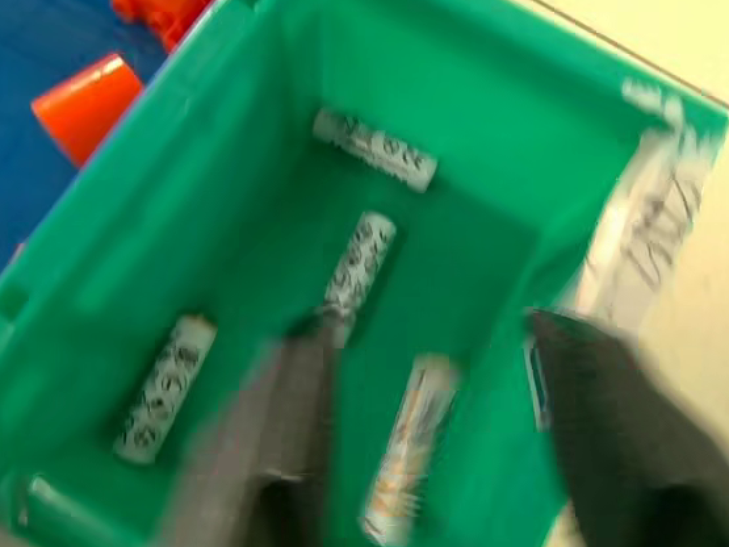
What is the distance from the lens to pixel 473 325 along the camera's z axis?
19.1 centimetres

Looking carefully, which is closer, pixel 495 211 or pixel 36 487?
pixel 36 487

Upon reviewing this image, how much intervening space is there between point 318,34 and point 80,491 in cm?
14.3

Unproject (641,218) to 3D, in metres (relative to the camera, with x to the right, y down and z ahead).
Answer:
(0.064, -0.013, 0.121)

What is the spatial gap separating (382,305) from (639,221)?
9.2 centimetres

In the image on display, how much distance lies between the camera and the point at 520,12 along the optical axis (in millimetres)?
126

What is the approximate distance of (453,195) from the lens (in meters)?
0.203

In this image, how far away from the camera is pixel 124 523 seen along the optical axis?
0.120 m

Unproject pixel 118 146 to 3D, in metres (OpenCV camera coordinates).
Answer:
(-0.055, -0.028, 0.115)

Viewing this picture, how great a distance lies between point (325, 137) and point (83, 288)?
0.112 meters

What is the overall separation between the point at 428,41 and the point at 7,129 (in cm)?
16.2

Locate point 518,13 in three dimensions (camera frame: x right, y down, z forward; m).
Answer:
(0.037, -0.063, 0.126)

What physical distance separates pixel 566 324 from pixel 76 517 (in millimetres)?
115

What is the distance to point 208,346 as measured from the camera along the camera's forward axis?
0.568ft

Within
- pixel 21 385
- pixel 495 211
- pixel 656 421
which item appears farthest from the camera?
pixel 495 211

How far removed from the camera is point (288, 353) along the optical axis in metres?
0.073

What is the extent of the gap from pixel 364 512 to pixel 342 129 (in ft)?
0.444

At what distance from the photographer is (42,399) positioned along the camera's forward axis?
0.387 ft

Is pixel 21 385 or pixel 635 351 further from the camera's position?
pixel 21 385

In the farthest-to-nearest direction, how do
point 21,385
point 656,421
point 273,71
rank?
point 273,71
point 21,385
point 656,421

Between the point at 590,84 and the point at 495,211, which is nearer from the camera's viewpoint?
the point at 590,84

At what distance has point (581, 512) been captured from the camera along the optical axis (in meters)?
0.071

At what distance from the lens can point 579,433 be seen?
2.82 inches
